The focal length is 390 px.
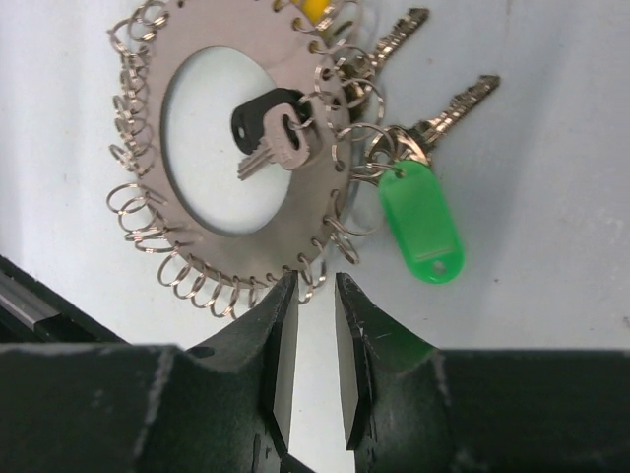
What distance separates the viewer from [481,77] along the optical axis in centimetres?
13.0

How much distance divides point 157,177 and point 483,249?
0.565 feet

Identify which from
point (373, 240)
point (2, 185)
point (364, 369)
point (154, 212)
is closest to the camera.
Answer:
point (364, 369)

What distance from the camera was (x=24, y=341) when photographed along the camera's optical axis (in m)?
0.32

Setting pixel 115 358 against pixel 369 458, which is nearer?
pixel 115 358

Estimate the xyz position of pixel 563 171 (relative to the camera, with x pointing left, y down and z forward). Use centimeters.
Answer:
(-8.0, -2.2, 12.5)

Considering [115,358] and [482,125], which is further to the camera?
[482,125]

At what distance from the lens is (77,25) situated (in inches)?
8.99

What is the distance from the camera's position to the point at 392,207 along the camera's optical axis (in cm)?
14.9

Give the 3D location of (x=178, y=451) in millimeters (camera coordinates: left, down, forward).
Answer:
(13, 20, 36)

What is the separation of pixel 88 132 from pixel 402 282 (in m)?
0.22

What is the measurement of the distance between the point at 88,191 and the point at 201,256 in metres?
0.11

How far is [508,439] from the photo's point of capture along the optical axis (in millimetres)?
30

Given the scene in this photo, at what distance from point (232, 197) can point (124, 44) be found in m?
0.11

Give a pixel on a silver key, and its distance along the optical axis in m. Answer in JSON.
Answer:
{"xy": [285, 137], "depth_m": 0.158}

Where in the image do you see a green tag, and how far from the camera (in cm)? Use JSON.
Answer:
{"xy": [420, 222], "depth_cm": 14.5}

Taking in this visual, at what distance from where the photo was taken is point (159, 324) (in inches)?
9.54

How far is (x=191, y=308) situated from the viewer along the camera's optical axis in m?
0.23

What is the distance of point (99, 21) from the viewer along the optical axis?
21.8cm
